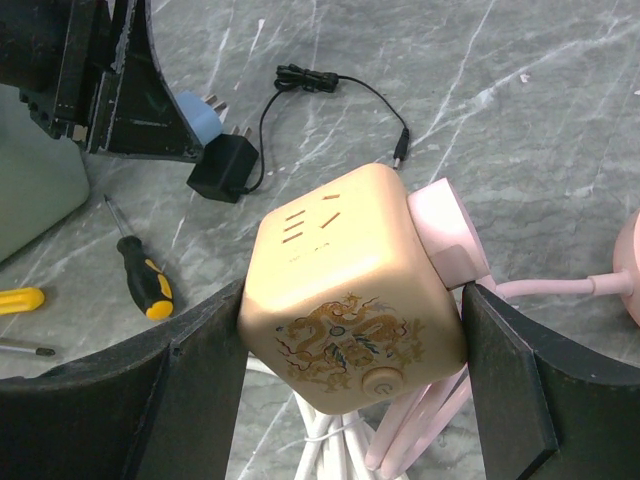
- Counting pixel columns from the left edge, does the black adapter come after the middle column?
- No
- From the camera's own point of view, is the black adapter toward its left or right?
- Left
